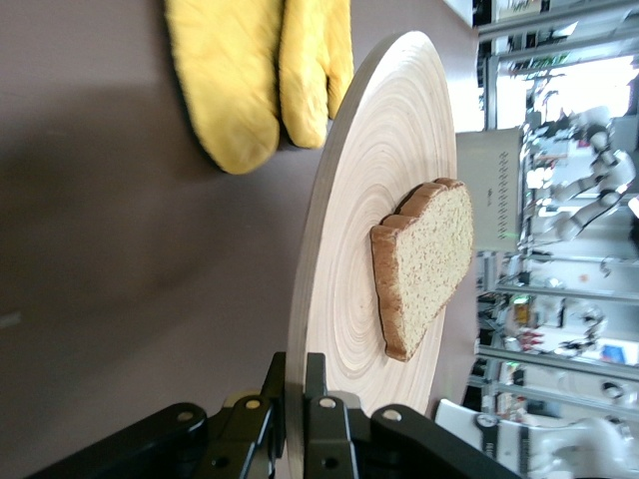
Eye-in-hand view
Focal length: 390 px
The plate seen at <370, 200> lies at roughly 0.244 m from the camera.
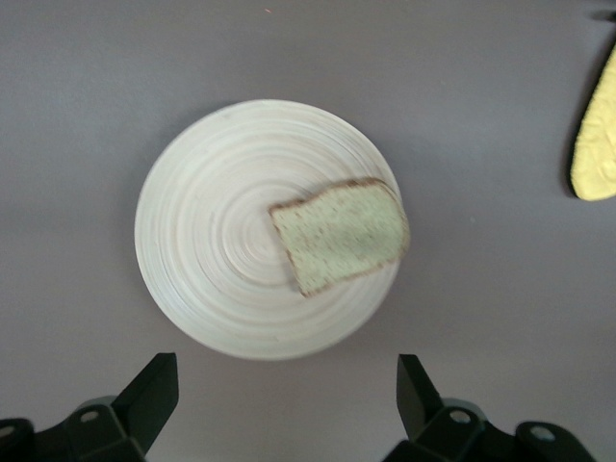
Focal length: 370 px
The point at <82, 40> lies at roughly 0.371 m from the camera.
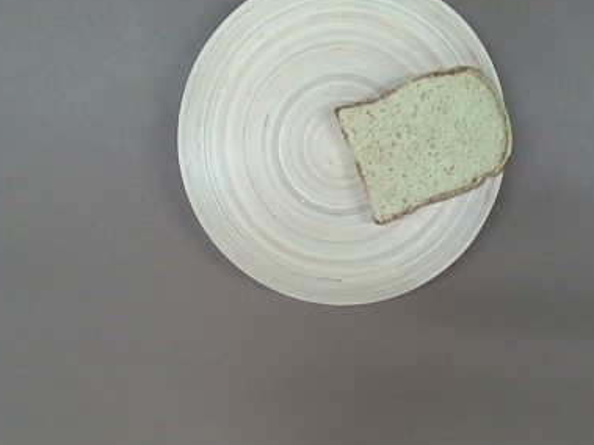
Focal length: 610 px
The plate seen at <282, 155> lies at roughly 0.594 m from the camera.
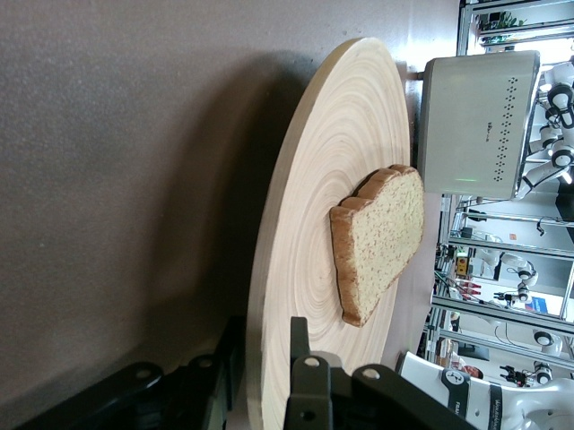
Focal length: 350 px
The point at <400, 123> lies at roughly 0.319 m from the camera.
